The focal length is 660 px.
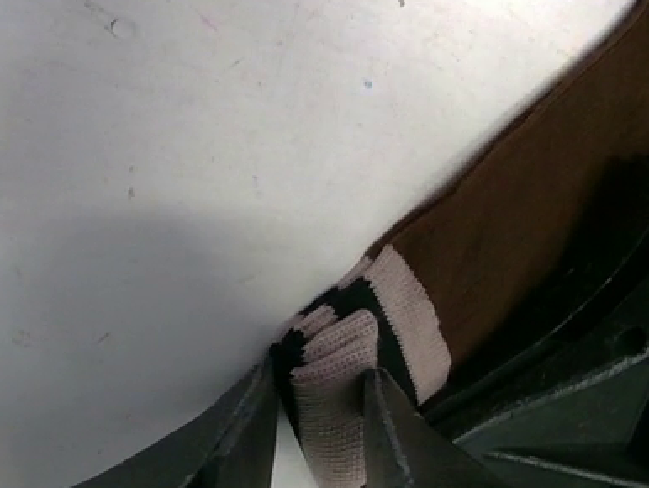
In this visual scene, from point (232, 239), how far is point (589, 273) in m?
0.102

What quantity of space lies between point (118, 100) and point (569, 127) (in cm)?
11.9

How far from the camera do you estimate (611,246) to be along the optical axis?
17.7 centimetres

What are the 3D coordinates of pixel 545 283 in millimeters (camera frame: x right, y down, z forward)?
(65, 12, 192)

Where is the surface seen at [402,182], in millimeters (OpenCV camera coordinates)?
(18, -14, 155)

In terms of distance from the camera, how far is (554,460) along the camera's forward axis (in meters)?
0.164

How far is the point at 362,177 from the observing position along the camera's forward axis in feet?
0.482

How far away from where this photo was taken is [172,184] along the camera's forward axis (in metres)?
0.120

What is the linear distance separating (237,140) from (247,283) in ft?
0.099

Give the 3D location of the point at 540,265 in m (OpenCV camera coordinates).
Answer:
(0.062, 0.006, 0.188)

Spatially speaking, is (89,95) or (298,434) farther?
(298,434)

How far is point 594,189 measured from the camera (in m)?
0.190

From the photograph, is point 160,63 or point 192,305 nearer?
point 160,63

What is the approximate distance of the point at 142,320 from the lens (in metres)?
0.126

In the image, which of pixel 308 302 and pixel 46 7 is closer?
pixel 46 7

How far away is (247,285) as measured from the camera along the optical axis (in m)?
0.138

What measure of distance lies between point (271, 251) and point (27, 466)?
2.48 inches

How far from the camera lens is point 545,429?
0.164 m

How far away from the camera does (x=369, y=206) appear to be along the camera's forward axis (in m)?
0.151

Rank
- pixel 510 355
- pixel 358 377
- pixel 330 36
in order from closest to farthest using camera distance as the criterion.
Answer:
1. pixel 330 36
2. pixel 358 377
3. pixel 510 355

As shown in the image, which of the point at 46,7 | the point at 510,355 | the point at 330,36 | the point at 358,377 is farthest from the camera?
the point at 510,355

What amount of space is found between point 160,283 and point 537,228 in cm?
10.7

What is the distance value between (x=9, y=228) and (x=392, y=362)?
92 mm
